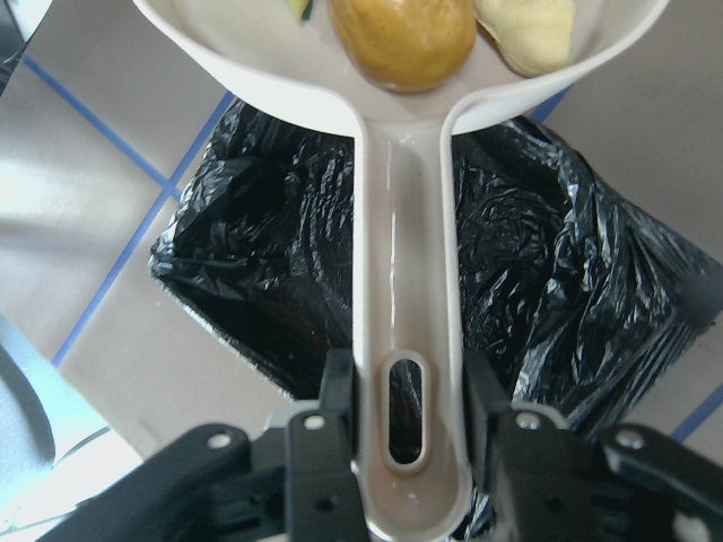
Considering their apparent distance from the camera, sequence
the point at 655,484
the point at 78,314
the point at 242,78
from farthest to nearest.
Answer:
the point at 78,314
the point at 242,78
the point at 655,484

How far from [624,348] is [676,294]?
4.6 centimetres

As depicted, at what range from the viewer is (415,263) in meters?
0.163

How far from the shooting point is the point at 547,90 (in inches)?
6.40

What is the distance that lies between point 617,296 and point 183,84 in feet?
1.451

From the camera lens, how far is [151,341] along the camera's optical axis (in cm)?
52.1

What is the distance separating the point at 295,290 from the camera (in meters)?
0.408

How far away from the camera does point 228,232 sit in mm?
409

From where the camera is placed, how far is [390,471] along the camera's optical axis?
149mm

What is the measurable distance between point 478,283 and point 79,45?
0.505 m

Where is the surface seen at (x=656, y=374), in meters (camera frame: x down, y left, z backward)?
(0.067, -0.186, -0.335)

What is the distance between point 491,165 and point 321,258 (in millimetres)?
145

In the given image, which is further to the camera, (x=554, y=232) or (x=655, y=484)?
(x=554, y=232)

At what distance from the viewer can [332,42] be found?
23.1 centimetres

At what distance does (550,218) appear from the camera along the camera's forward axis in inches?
14.04

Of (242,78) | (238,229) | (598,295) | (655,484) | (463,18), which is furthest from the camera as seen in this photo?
(238,229)

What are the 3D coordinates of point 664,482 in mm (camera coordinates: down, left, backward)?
(39, -54, -94)

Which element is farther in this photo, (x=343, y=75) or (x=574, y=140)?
(x=574, y=140)

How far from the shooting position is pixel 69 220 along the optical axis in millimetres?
560

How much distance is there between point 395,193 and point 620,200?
0.234 m

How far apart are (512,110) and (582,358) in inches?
8.61

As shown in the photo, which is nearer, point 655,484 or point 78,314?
point 655,484

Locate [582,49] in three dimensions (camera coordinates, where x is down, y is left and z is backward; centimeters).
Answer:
(-8.7, -8.5, -20.5)
